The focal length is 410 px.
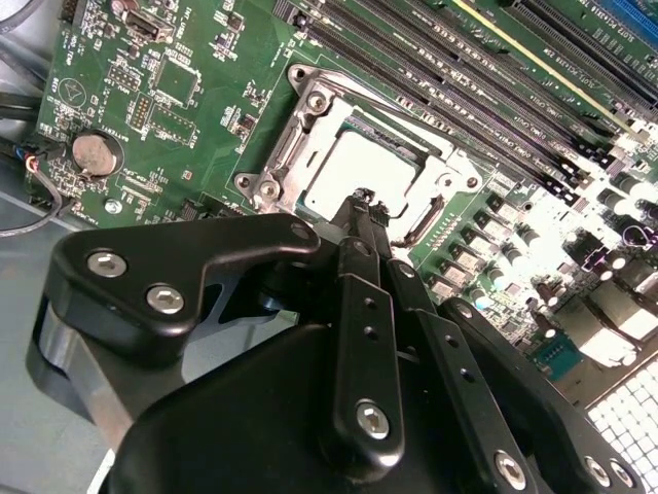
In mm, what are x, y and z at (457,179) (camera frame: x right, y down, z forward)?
(60, -30, 189)

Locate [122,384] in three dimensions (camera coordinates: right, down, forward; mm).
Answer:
(-33, 23, 65)

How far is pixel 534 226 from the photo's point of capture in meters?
0.20

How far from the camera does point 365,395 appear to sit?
6.8 centimetres

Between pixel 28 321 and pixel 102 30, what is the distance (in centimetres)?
12.2

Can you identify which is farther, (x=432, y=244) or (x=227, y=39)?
(x=432, y=244)

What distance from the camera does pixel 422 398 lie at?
82 mm

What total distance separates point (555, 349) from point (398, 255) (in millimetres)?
115

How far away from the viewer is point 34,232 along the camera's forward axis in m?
0.19

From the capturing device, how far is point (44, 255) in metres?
0.18

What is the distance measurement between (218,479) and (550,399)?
7.6 centimetres

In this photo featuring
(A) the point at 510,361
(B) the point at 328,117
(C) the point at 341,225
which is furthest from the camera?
(B) the point at 328,117

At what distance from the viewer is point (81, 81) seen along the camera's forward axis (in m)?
0.18

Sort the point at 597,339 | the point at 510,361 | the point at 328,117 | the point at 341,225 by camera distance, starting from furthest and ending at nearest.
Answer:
the point at 597,339 > the point at 328,117 > the point at 341,225 > the point at 510,361

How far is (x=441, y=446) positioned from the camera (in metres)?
0.07

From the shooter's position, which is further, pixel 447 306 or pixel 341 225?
pixel 341 225

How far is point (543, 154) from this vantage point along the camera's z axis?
18.4 centimetres

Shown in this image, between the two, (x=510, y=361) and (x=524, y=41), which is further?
(x=524, y=41)

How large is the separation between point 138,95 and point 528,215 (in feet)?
0.64

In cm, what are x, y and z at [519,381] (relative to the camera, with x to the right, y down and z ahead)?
(4.6, 3.3, 9.7)

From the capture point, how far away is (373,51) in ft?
0.55

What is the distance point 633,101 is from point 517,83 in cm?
4.9

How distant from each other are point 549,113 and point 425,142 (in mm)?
54
